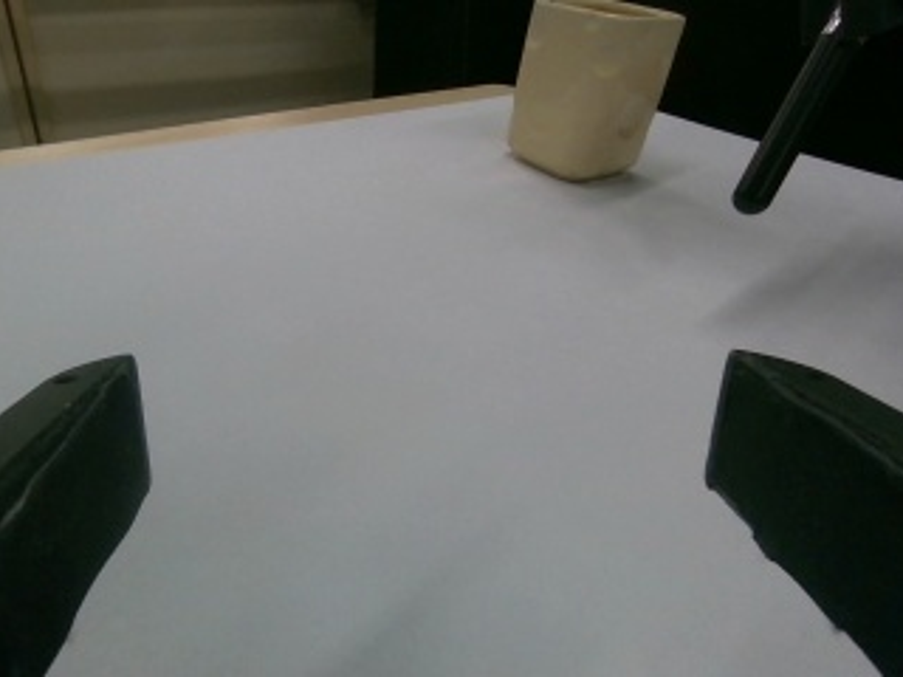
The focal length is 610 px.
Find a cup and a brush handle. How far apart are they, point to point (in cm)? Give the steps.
Cup: at (594, 88), depth ~ 39.7 cm
Brush handle: at (785, 119), depth ~ 27.1 cm
Difference in the image plane ~ 7.6 cm
Depth difference = 39.7 - 27.1 = 12.6 cm
Distance = sqrt(difference in the image plane**2 + depth difference**2) = sqrt(7.6**2 + 12.6**2) = 14.7 cm
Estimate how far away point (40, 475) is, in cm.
6.6
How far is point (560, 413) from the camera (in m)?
0.235
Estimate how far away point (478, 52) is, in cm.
127.4
